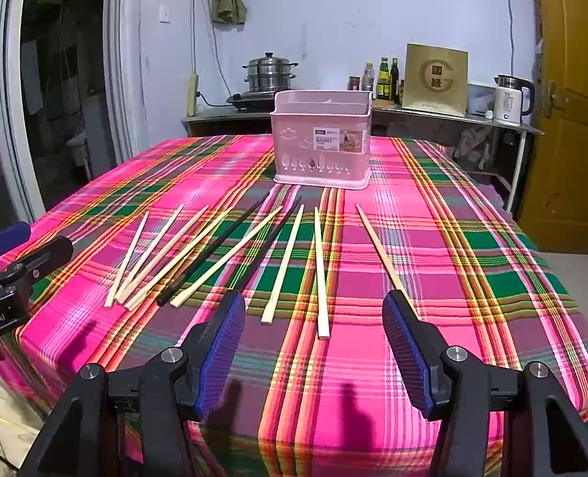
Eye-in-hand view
(1) From the camera's point of view, how much farther is the steel steamer pot at (269, 75) than the table at (482, 285)?
Solution: I'd say 44.4 inches.
(2) what's the real distance the white kettle at (513, 98) to the empty-looking pink utensil basket at (321, 140)
Solution: 46.3 inches or so.
(3) hey which is further back, the empty-looking pink utensil basket at (321, 140) or the white kettle at (513, 98)
Solution: The white kettle, it's more distant.
(4) Depth to the brown box at (436, 79), please.
Solution: About 40.5 inches.
